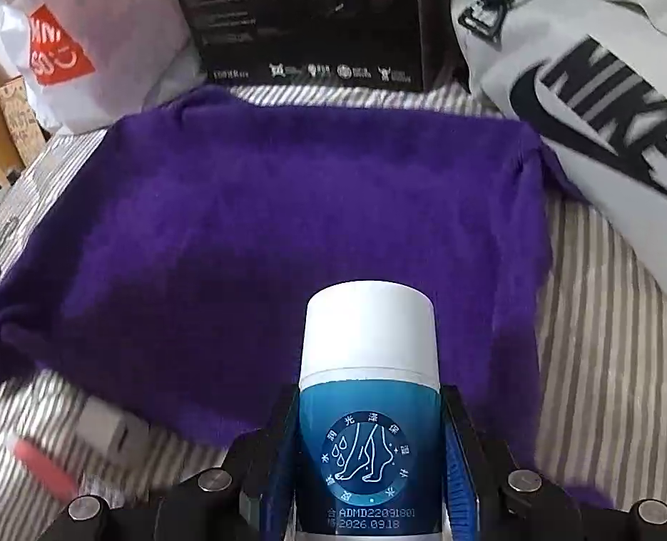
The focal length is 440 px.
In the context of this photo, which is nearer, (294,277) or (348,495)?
(348,495)

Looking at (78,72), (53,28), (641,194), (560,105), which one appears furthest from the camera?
(78,72)

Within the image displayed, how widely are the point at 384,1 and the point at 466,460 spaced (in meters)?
0.30

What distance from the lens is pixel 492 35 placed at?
0.772 feet

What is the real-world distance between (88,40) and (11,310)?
0.23 m

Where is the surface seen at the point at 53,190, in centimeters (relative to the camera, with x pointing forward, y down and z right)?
(37.5, -8.2, -28.5)

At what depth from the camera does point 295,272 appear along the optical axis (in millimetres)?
247

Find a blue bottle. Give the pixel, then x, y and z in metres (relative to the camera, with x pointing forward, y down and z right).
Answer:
[369, 436], at (0.089, 0.036, 0.007)

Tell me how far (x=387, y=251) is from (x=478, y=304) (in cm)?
5.9

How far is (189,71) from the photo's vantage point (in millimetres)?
386

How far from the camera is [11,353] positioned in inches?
9.37

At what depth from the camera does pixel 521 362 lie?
0.529ft

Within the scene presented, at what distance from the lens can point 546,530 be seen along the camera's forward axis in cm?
5.7

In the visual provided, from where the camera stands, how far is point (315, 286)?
239 mm

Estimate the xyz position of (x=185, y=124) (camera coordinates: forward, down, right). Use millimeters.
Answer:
(317, -114, -117)

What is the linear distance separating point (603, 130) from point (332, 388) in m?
0.19

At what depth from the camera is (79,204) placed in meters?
0.30

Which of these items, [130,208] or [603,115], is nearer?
[603,115]
